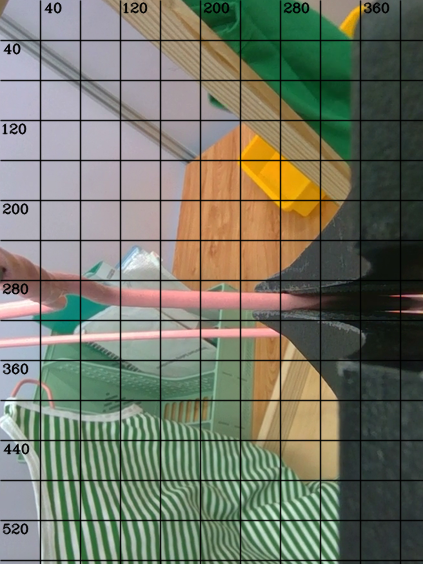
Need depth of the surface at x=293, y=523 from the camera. Around 43.0cm
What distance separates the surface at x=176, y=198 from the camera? Around 119.3cm
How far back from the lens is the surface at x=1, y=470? Around 67.9cm
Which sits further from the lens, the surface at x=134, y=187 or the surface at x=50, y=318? The surface at x=134, y=187
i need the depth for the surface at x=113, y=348 Around 74.0cm
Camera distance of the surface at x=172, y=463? Around 45.0cm
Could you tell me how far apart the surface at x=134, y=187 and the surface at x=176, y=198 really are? Around 13.8cm
